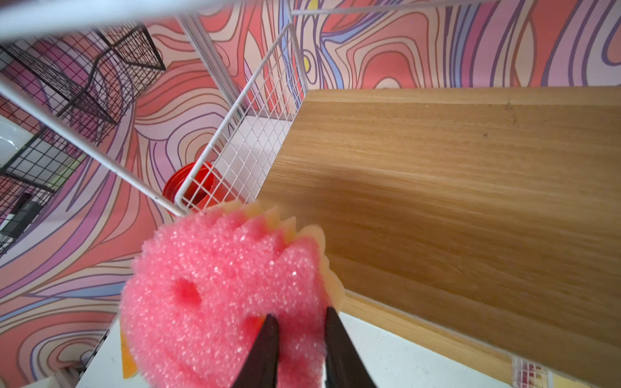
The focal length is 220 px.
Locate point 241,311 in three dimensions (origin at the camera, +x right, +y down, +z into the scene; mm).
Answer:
(-23, 46, 90)

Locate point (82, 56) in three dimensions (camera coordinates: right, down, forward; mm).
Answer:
(-369, -220, 372)

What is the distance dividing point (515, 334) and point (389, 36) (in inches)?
17.05

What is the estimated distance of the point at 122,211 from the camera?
1.632 ft

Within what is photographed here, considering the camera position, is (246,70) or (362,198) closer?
(362,198)

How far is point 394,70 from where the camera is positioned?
16.87 inches

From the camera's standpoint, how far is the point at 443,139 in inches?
6.98

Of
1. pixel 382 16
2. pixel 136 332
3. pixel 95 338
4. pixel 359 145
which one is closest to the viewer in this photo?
pixel 136 332

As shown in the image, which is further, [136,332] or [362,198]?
[362,198]

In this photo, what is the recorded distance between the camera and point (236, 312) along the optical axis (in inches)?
3.56

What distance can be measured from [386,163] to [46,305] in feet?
2.126

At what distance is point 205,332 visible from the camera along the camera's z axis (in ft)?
0.318

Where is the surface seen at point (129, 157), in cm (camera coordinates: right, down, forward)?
(-37.7, -7.4, 48.6)

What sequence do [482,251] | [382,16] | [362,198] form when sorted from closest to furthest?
[482,251]
[362,198]
[382,16]

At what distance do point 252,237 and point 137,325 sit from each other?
0.256 feet

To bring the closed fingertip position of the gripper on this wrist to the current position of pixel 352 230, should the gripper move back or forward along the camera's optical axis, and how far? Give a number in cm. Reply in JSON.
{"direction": "forward", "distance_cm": 6.9}

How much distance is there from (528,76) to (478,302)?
1.377 ft

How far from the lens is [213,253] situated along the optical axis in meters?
0.093

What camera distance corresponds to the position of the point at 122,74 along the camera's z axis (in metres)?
0.429

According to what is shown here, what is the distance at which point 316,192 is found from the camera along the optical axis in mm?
190

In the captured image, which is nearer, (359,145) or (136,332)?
(136,332)

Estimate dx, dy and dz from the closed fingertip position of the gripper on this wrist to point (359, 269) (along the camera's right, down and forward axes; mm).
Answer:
(43, -1, 55)

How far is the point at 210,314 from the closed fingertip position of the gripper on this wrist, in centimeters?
3.7

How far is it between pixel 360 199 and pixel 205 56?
1.987ft

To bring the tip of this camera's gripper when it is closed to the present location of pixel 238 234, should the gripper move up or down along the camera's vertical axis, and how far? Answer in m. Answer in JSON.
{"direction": "up", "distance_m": 0.035}

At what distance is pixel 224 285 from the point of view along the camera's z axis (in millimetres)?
91

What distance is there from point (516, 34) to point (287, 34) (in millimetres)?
385
